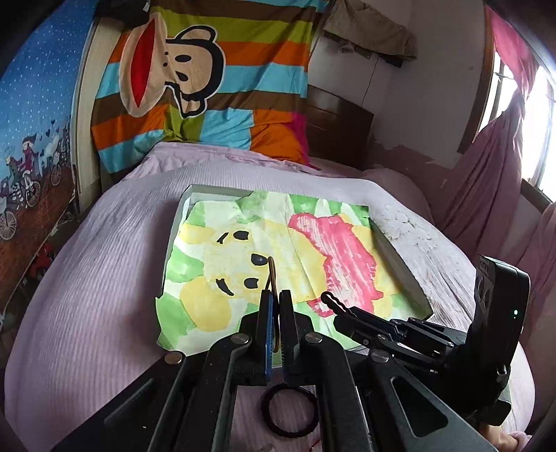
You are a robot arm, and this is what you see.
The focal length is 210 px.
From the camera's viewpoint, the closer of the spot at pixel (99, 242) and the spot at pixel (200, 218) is the spot at pixel (99, 242).
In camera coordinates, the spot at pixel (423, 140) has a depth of 1031mm.
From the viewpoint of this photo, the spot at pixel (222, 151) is 931mm away.
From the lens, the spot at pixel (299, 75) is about 1096mm away.
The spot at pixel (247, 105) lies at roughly 1058mm from the camera.
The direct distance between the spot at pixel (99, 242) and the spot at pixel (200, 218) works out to 145mm.
